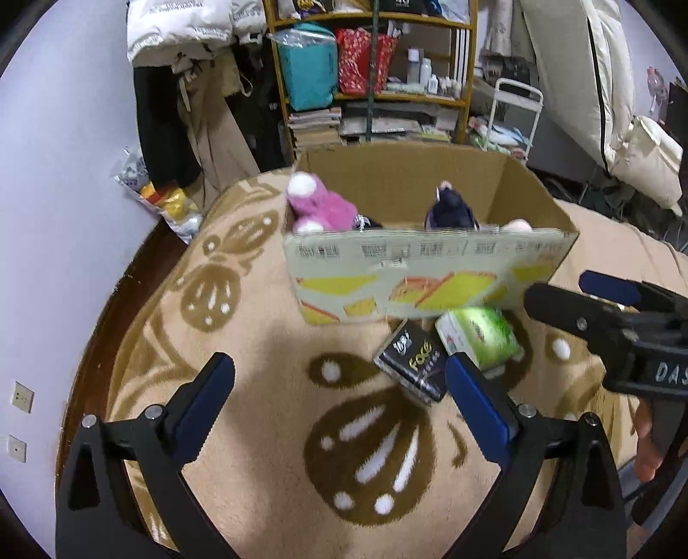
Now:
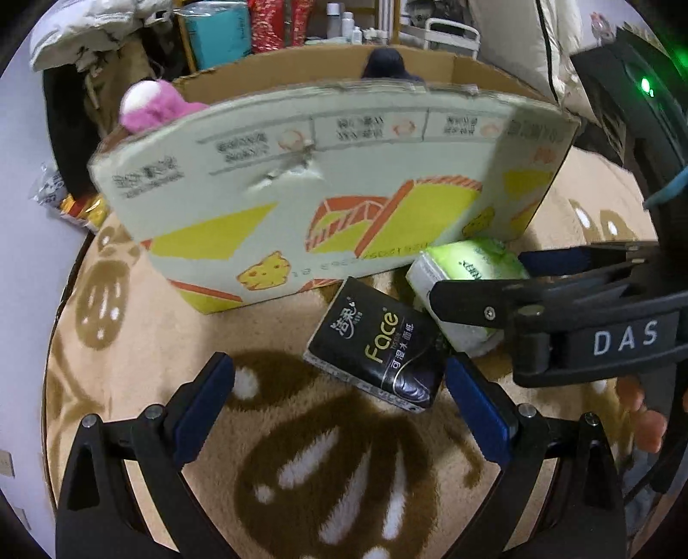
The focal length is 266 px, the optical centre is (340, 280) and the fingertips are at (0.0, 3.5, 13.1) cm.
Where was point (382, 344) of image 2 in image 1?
[419, 360]
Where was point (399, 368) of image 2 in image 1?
[426, 376]
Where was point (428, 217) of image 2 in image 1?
[461, 291]
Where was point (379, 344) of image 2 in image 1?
[417, 360]
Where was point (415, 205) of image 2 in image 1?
[453, 284]
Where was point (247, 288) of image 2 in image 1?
[346, 314]
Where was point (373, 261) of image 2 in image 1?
[424, 310]
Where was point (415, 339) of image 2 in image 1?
[439, 360]
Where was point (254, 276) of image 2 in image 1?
[354, 307]
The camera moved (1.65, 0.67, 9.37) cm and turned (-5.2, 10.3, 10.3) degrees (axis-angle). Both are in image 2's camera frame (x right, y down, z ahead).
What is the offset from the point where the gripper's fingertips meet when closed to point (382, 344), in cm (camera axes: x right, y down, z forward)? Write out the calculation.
Same point in image 1: (419, 360)
Lens distortion: too large to triangulate
Depth by eye ≈ 11.5 cm
Right of the camera ≈ 1.9 cm
Down from the camera ≈ 2.9 cm
From the fingertips = (right, down, depth) - fingertips = (1.9, 2.9, 11.5) - (0.0, 3.5, 13.1) = (1.9, -0.6, -1.6) cm
If I closed now, would that point be between the fingertips? maybe
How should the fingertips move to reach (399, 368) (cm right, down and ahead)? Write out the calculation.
Same point in image 1: (426, 376)
Lens distortion: too large to triangulate
Depth by eye ≈ 11.1 cm
Right of the camera ≈ 2.6 cm
Down from the camera ≈ 3.9 cm
From the fingertips = (right, down, depth) - fingertips = (2.6, 3.9, 11.1) - (0.0, 3.5, 13.1) = (2.6, 0.4, -2.0) cm
If I closed now, would that point be between the fingertips? maybe
